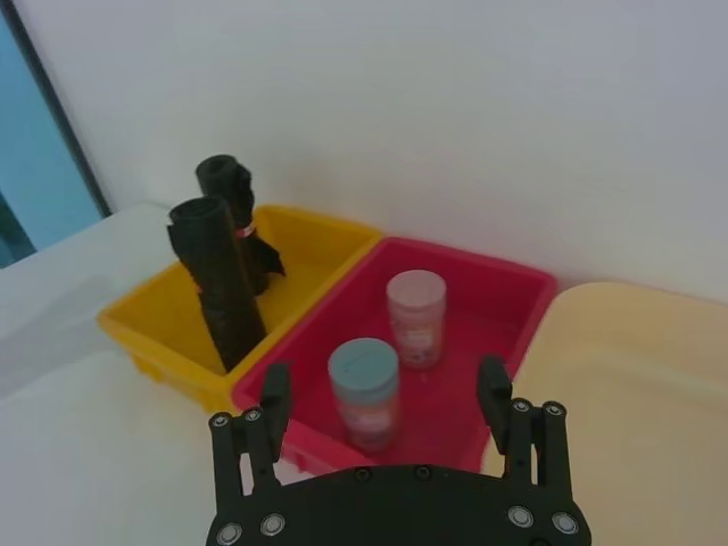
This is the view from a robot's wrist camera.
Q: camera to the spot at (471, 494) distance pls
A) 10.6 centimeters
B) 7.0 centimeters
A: A
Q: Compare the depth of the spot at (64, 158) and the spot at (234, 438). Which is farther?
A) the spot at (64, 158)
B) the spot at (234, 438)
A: A
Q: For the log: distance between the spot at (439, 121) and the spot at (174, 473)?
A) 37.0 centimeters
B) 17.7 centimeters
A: A
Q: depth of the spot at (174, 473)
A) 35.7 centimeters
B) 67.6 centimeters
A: A
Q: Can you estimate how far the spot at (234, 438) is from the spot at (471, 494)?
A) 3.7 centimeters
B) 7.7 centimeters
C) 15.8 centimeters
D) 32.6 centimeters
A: B
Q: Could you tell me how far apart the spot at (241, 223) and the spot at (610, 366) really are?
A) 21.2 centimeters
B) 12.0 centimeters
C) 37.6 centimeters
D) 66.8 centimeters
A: C
